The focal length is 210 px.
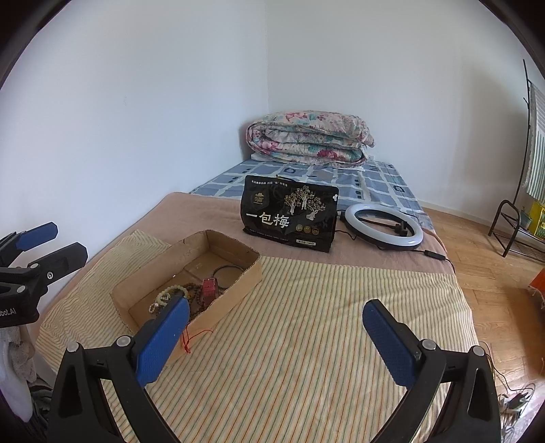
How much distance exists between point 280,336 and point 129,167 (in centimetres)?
66.3

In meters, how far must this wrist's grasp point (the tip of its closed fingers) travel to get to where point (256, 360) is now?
0.205

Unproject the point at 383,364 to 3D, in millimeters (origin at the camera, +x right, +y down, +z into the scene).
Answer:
(169, 196, 247)

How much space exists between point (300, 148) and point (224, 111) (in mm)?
481

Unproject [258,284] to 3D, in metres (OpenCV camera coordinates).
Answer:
(-0.030, 0.094, 0.402)

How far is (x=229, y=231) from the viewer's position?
1.838 ft

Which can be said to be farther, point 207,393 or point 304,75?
point 304,75

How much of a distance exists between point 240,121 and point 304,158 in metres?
0.457

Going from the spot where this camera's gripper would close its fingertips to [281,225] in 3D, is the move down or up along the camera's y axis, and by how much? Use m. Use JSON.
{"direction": "up", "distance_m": 0.063}

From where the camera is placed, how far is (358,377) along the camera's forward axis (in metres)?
0.237

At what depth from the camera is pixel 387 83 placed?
107.1cm

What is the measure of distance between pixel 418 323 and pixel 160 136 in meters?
0.929

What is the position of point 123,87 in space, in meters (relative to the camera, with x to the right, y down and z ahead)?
(-0.469, -0.465, 0.395)

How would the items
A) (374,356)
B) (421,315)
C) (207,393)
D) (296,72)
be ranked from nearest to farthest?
(207,393) < (374,356) < (421,315) < (296,72)

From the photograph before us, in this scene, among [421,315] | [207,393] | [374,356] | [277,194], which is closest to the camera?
[207,393]

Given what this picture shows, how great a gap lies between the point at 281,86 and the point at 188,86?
96.4cm

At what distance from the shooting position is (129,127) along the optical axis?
1.603ft

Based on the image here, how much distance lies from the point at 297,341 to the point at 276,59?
1.797 metres

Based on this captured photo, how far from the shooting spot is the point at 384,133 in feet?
4.285

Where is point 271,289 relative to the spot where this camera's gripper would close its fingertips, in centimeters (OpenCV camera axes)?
(-0.6, 6.4, 26.1)

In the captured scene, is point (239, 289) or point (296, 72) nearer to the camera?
point (239, 289)

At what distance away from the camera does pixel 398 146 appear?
4.304 ft

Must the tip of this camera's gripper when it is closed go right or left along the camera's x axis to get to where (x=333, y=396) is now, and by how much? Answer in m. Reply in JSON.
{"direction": "right", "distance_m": 0.081}

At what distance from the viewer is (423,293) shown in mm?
347

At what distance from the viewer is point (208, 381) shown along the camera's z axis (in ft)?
0.776

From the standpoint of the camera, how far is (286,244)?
0.516 metres

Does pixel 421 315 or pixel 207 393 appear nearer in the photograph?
pixel 207 393
